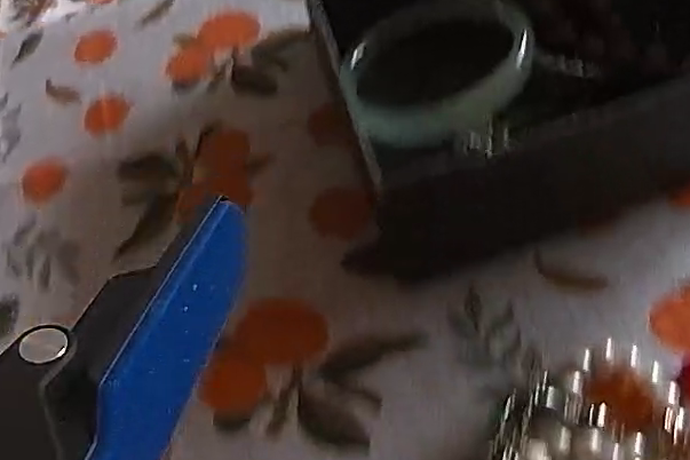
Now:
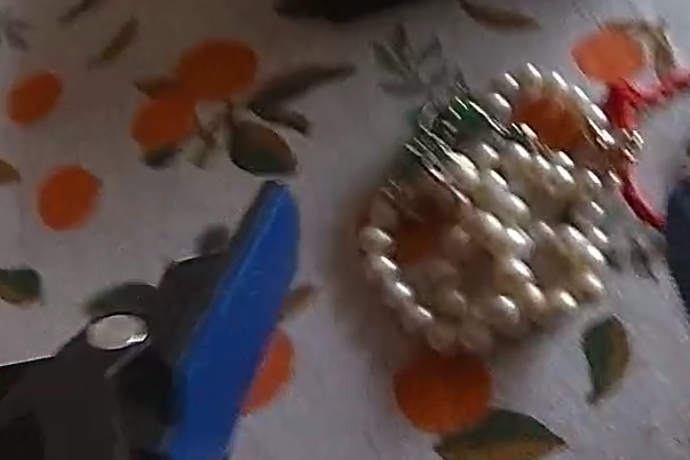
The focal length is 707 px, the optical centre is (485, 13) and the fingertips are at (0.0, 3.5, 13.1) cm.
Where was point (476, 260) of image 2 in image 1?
out of view
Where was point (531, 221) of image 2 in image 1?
out of view
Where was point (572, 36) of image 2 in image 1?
[649, 298]
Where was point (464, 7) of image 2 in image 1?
[538, 266]
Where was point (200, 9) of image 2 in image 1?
[262, 255]
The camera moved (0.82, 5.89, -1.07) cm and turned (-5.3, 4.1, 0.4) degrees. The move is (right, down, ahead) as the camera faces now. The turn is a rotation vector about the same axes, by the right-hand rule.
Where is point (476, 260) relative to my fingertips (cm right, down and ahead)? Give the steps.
In image 1: out of view, so can't triangulate
Estimated depth: about 15.4 cm
Right of the camera: about -0.2 cm
Down from the camera: about 5.6 cm
From the fingertips = (right, down, depth) - fingertips = (-0.2, 5.6, 15.4) - (0.0, 3.5, 13.1) = (-0.2, 2.1, 2.3) cm
Would the fingertips close on that exact spot? no
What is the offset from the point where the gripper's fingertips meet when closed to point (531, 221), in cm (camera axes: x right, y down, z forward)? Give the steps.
In image 1: out of view, so can't triangulate
Estimated depth: about 16.2 cm
Right of the camera = (x - centre x) * depth / focal length = (531 - 485) * 16.2 / 707 = 1.1 cm
Down from the camera = (y - centre y) * depth / focal length = (221 - 13) * 16.2 / 707 = 4.8 cm
From the fingertips = (right, down, depth) - fingertips = (1.1, 4.8, 16.2) - (0.0, 3.5, 13.1) = (1.1, 1.3, 3.1) cm
Would the fingertips close on that exact spot? no
